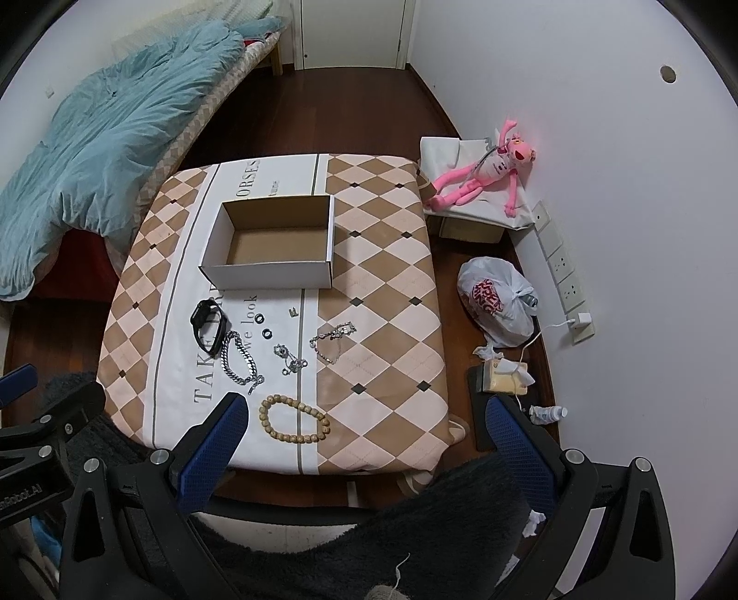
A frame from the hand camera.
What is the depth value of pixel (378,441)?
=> 33.0 cm
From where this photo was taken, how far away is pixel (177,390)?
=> 33.1 cm
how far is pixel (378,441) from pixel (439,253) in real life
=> 79.1 cm
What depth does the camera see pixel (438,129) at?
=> 135.8 cm
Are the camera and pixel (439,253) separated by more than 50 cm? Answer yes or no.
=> yes
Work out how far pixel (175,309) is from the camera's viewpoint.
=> 37.8 cm
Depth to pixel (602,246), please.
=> 50.8 cm
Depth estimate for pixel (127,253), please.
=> 47.0 cm
